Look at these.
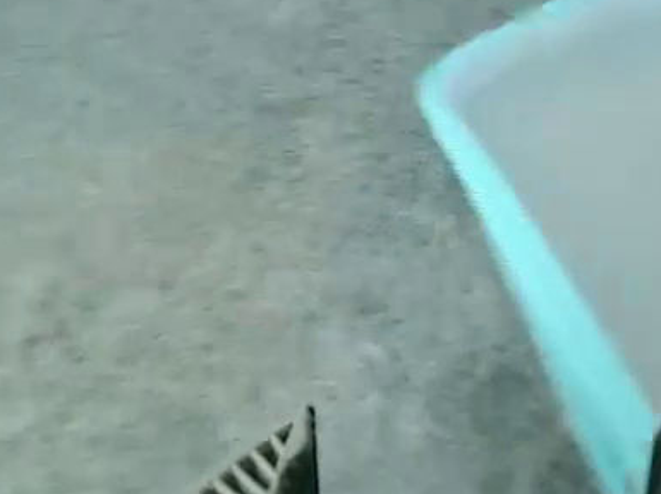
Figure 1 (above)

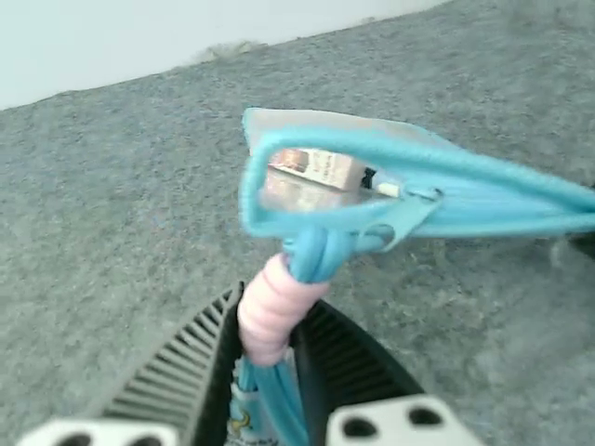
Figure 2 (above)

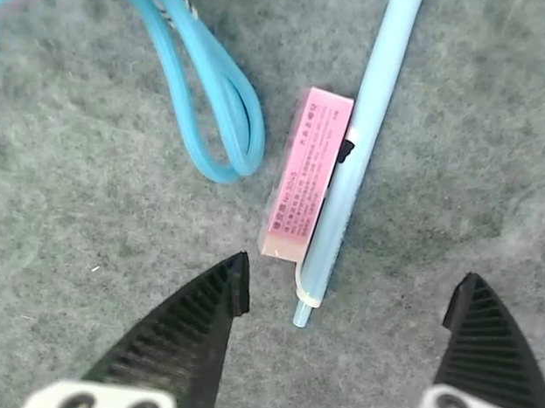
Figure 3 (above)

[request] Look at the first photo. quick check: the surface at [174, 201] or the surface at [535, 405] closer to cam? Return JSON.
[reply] {"estimate": "surface at [535, 405]"}
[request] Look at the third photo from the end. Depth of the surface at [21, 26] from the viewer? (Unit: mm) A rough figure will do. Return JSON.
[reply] {"estimate_mm": 354}
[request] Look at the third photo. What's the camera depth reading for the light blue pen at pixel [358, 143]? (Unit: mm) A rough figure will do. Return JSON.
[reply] {"estimate_mm": 137}
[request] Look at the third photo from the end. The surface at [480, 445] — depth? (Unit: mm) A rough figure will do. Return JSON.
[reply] {"estimate_mm": 215}
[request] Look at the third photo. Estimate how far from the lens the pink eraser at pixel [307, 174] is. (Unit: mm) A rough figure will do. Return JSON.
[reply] {"estimate_mm": 134}
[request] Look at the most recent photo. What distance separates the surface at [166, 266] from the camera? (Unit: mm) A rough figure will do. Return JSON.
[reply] {"estimate_mm": 152}
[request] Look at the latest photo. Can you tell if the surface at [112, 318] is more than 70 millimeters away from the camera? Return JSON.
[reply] {"estimate": true}
